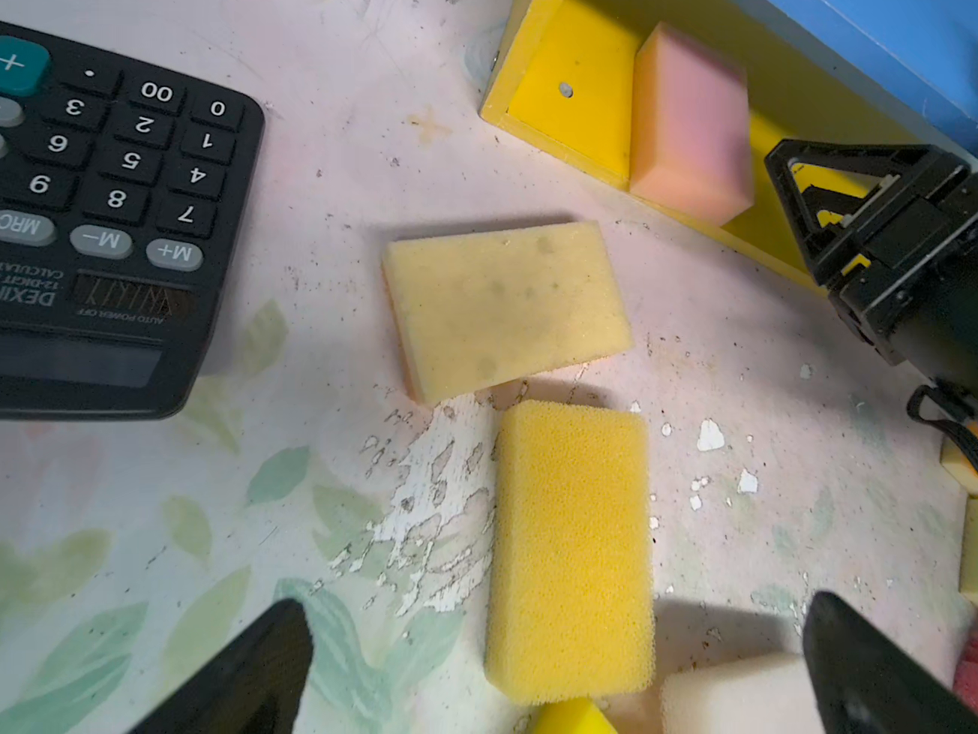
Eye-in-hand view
Tell me whether the pink sponge is left or right of the end effector.
A) left B) right
B
Is the pink sponge higher or lower than the gripper's aim point in the wrist camera, and by what distance?
A) 5.4 cm up B) 5.4 cm down
A
Along the tool's pointing axis, how far past the tip is the pink sponge?
A) 48.0 cm B) 25.3 cm
B
